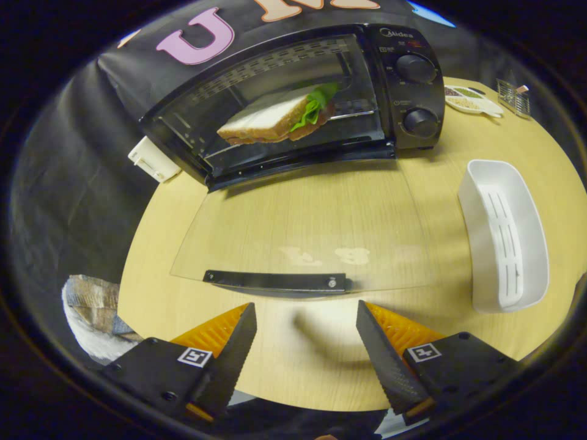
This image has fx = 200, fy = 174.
- distance camera to the toaster oven at [302, 104]: 16.6 cm
- nearest pick (point [280, 168], point [420, 316]): Point [420, 316]
- camera range to the sandwich at [278, 119]: 16.1 cm
- the door handle at [276, 281] → the sandwich at [278, 119] length: 17.0 cm
- depth at the door handle at [276, 281]: 17.7 cm
- point [335, 222] range from camera: 21.5 cm
- depth difference (point [410, 137] farther than point [445, 313]): 5.2 cm
- depth reading for point [441, 101]: 11.6 cm
